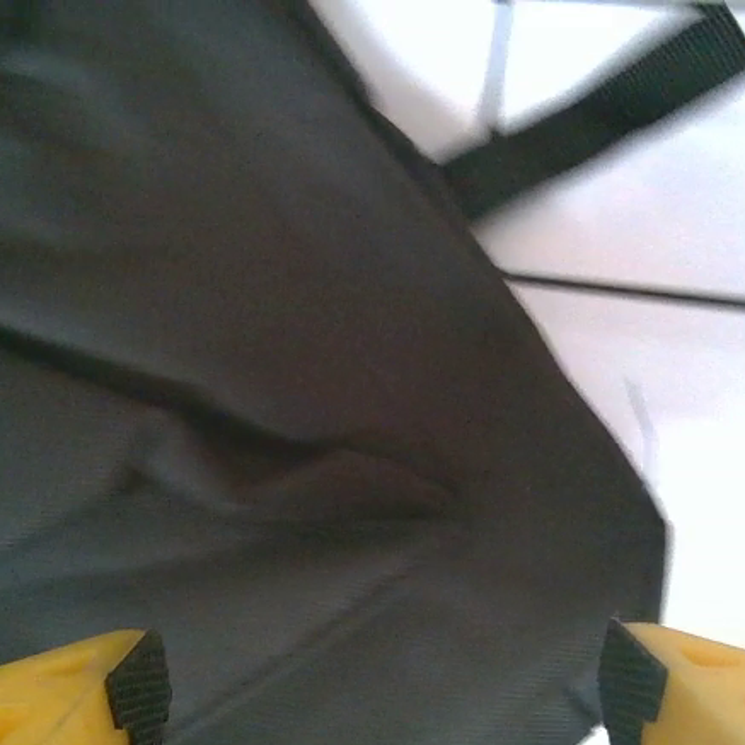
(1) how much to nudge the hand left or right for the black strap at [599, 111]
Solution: 2.8 in right.
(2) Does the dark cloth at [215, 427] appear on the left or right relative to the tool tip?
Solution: Left.
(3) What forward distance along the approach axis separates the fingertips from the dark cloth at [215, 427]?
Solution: 3.8 in.
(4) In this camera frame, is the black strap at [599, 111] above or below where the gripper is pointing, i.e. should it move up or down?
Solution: Up.
